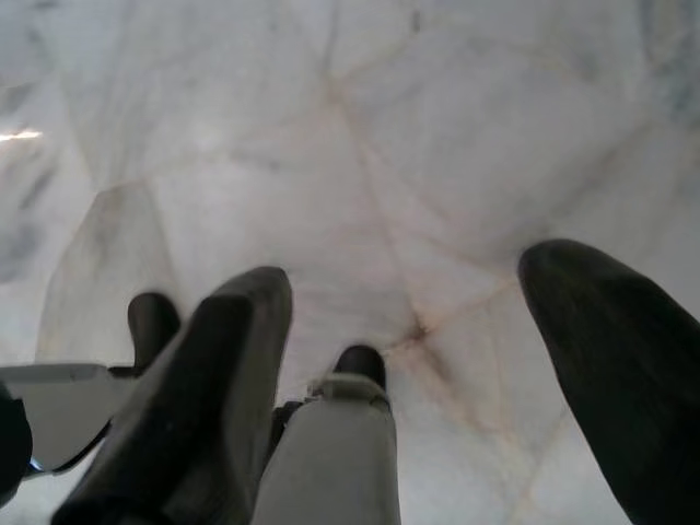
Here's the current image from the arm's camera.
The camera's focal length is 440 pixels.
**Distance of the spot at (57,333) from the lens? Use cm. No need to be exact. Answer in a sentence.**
The depth of the spot at (57,333) is 66 cm.

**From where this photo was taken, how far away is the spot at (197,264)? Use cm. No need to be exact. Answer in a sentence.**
The spot at (197,264) sits 65 cm from the camera.

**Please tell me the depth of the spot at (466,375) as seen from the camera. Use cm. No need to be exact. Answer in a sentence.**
The spot at (466,375) has a depth from the camera of 60 cm.

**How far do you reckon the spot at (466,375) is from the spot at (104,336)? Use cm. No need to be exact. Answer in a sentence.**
The direct distance between the spot at (466,375) and the spot at (104,336) works out to 53 cm.

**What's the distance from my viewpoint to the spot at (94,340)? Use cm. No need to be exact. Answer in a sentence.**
The scene depth at the spot at (94,340) is 65 cm.

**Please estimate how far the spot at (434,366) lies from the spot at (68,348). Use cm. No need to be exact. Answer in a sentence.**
The 3D distance between the spot at (434,366) and the spot at (68,348) comes to 54 cm.

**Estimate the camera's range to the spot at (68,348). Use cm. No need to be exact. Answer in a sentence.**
From the viewpoint of this photo, the spot at (68,348) is 66 cm away.

